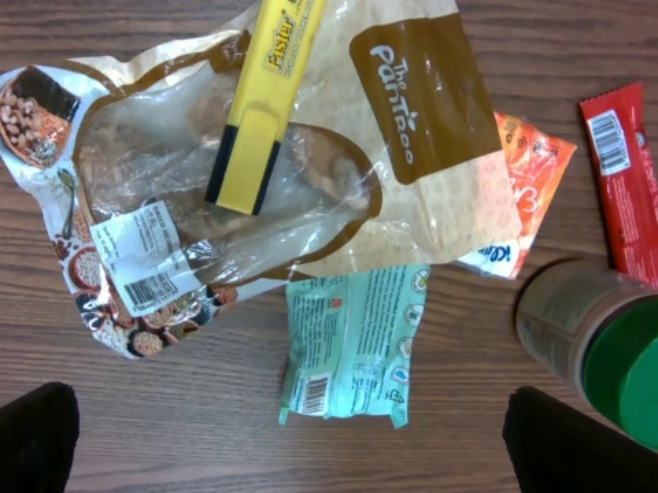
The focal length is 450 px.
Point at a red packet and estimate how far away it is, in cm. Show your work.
Location: (642, 247)
Edges: (602, 199), (657, 188)
Size in pixels = √((657 - 602)² + (199 - 188)²) = 56 px
Real size ≈ 2.9 cm
Distance = focal length · real size / size in pixels = 450 · 2.9 / 56 = 23.3 cm
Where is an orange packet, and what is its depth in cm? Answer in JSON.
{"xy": [538, 151], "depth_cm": 21.7}
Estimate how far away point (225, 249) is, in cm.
20.9
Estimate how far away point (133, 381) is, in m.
0.259
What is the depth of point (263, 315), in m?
0.255
